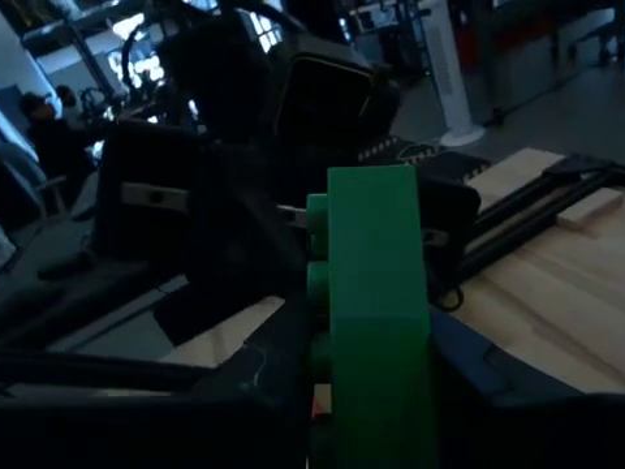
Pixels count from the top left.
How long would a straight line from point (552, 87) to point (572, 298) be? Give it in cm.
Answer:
312.9 centimetres.
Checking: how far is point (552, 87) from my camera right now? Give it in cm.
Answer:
295.5 centimetres.
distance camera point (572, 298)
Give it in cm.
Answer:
41.0 centimetres.
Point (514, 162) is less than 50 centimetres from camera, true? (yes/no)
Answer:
No.
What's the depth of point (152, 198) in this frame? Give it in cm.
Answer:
18.2 centimetres.
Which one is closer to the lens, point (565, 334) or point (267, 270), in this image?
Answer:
Point (267, 270).
